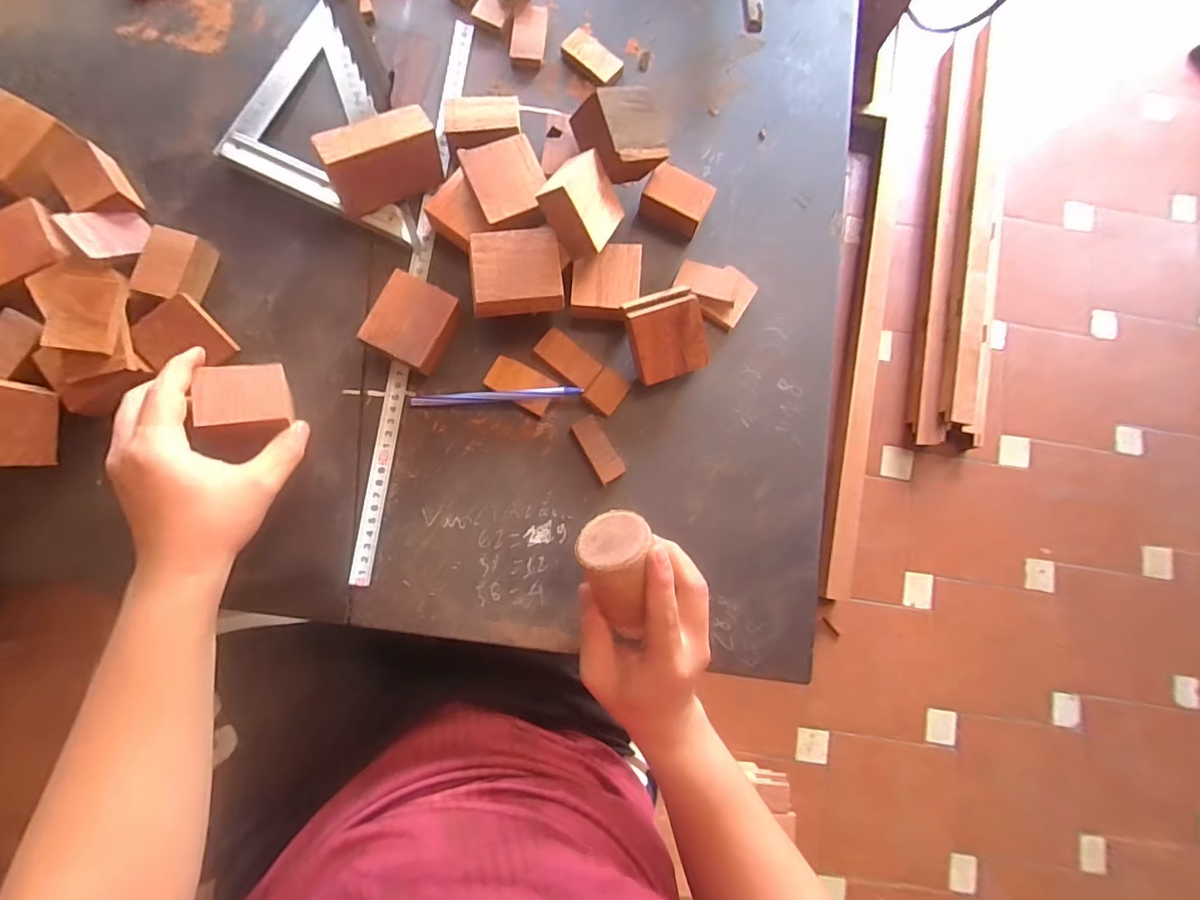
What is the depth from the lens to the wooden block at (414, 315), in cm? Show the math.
Opposite edges: (434, 285), (392, 359)
Physical size across the line of sight ≈ 6.9 cm
Size in pixels = sqrt((434 - 392)^2 + (359 - 285)^2) = 85 px
Focal length ≈ 520 px
Depth = focal length * physical size / size in pixels = 520 * 6.9 / 85 = 42.2 cm
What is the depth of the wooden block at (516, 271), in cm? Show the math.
Opposite edges: (469, 269), (562, 269)
Physical size across the line of sight ≈ 7.1 cm
Size in pixels = 562 - 469 = 93 px
Depth = focal length * physical size / size in pixels = 520 * 7.1 / 93 = 39.7 cm
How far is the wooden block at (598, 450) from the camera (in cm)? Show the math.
Opposite edges: (579, 419), (616, 480)
Physical size across the line of sight ≈ 5.6 cm
Size in pixels = sqrt((616 - 579)^2 + (480 - 419)^2) = 71 px
Depth = focal length * physical size / size in pixels = 520 * 5.6 / 71 = 41.0 cm
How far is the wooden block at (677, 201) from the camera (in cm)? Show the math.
Opposite edges: (645, 184), (706, 216)
Physical size across the line of sight ≈ 5.9 cm
Size in pixels = sqrt((706 - 645)^2 + (216 - 184)^2) = 69 px
Depth = focal length * physical size / size in pixels = 520 * 5.9 / 69 = 44.5 cm
